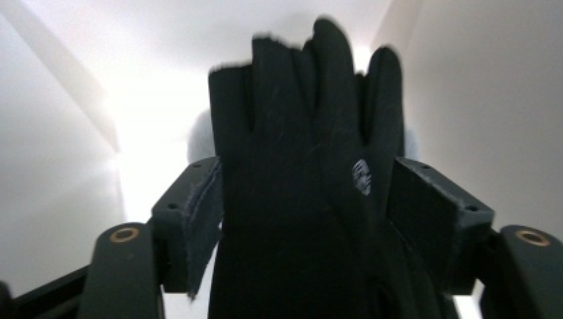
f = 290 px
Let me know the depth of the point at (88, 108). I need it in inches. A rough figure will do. Estimated at 7 in.
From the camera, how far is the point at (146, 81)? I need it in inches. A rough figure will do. The camera is 8 in from the point at (146, 81).
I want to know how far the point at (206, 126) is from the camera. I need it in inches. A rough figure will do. Roughly 9 in.
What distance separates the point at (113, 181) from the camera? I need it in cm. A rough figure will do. Around 20 cm.
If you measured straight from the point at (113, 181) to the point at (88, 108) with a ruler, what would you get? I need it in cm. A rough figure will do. ~5 cm
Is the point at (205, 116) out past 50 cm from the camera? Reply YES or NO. NO.
